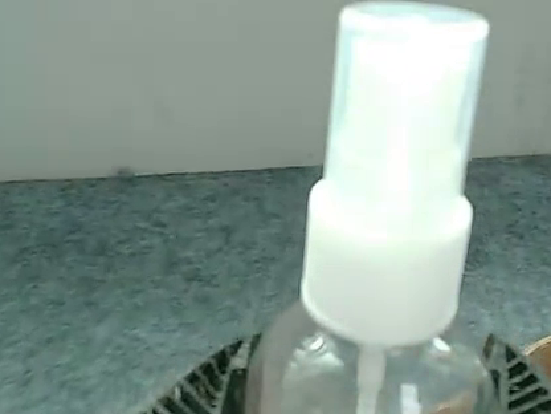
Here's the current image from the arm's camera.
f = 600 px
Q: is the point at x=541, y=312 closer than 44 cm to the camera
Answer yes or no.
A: Yes
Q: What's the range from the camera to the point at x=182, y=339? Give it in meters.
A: The camera is 0.240 m from the point at x=182, y=339.
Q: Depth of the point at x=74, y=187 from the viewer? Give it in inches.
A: About 12.9 in from the camera.
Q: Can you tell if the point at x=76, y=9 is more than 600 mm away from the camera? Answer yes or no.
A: No
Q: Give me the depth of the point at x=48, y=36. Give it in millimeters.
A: About 295 mm from the camera.
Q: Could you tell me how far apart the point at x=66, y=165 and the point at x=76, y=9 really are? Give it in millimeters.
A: About 86 mm.
